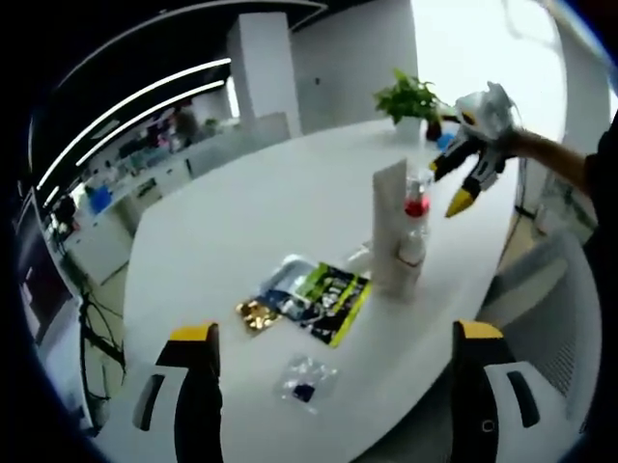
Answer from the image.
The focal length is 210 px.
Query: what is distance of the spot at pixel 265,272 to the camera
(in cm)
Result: 34.2
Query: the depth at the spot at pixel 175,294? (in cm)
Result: 31.4
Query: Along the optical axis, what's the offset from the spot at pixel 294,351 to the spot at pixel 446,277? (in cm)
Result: 5.4
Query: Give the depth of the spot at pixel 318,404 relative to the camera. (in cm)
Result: 17.5
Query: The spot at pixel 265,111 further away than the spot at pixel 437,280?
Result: Yes.
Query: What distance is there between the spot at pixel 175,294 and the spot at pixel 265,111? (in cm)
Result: 260.6
